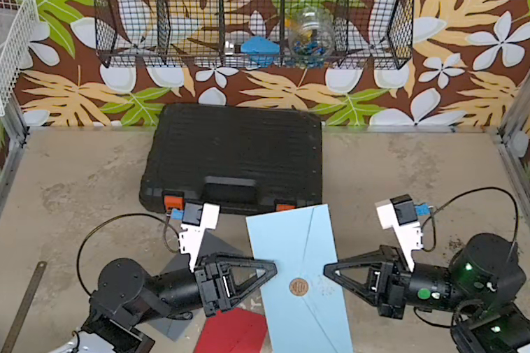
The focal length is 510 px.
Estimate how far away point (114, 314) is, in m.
0.59
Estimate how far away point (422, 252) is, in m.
0.67
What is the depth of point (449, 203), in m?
0.66
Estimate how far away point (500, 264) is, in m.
0.58
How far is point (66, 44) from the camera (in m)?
1.09
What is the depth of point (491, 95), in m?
1.20
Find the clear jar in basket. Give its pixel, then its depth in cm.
(312, 45), 97.5 cm
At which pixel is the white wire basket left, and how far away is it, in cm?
(3, 9), 96.3 cm
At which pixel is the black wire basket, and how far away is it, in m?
(248, 10), 0.993 m
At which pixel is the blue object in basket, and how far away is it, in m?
(262, 49), 0.961 m
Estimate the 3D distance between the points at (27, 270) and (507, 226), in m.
0.97
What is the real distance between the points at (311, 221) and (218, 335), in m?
0.35
